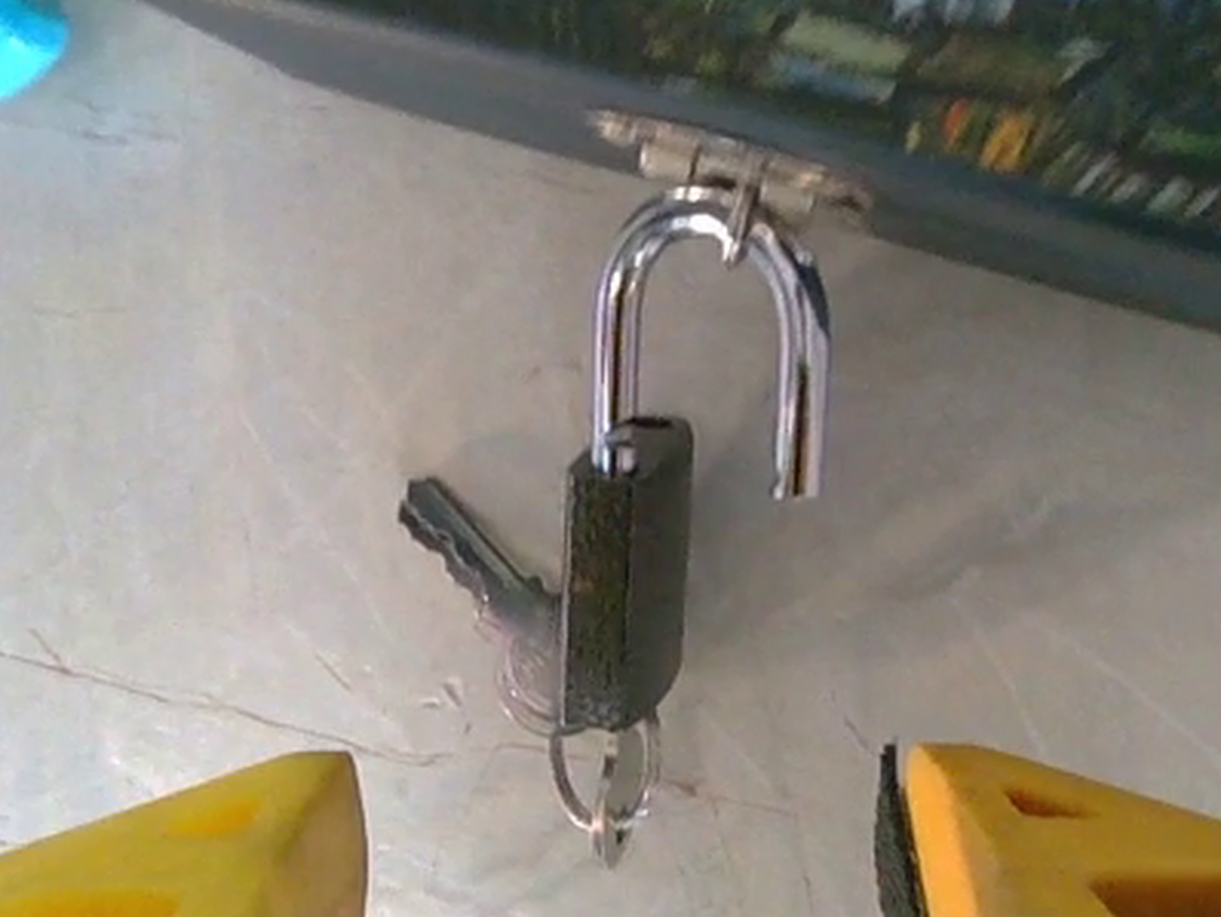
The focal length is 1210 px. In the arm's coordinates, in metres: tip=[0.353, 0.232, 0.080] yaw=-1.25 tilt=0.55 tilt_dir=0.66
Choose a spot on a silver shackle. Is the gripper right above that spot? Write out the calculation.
Silver shackle: pixel (716, 213)
Going straight down, the gripper lands at: (727, 656)
Offset right in the image ≈ 0.005 m
Offset up in the image ≈ 0.050 m
Image right, in the arm's axes = (cos(yaw), sin(yaw)) = (cos(-1.25), sin(-1.25)) = (0.315, -0.949)
Image up, in the arm's axes = (-sin(yaw), cos(yaw)) = (0.949, 0.315)
Move = offset right · image right + offset up · image up = 0.005 · (0.315, -0.949) + 0.050 · (0.949, 0.315) = (0.049, 0.011) m
Goal = tip + move = (0.353, 0.232) + (0.049, 0.011) = (0.402, 0.243) m
Length of the move = √(0.049² + 0.011²) = 0.050 m
Lined up (within 0.02 m)? 0.050 ≥ 0.02, so no
